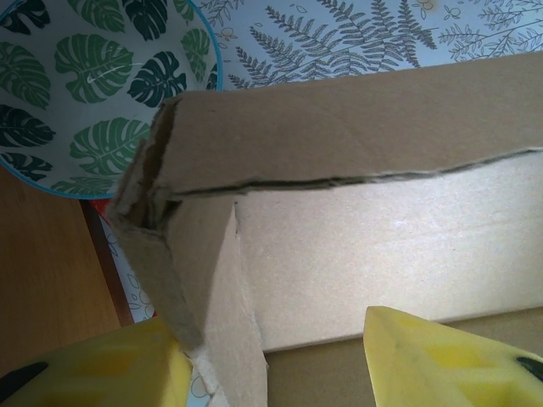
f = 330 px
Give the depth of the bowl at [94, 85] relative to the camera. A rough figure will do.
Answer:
205 millimetres
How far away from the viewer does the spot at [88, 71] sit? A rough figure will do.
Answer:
202 millimetres
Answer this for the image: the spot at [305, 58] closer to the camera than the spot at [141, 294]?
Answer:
nope
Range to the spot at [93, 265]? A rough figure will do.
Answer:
183 millimetres
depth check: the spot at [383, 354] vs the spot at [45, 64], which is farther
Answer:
the spot at [45, 64]
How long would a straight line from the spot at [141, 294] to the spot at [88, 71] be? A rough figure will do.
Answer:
140 millimetres
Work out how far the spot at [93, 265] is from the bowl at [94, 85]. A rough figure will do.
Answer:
112 millimetres
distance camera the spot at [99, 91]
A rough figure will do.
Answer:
206 millimetres
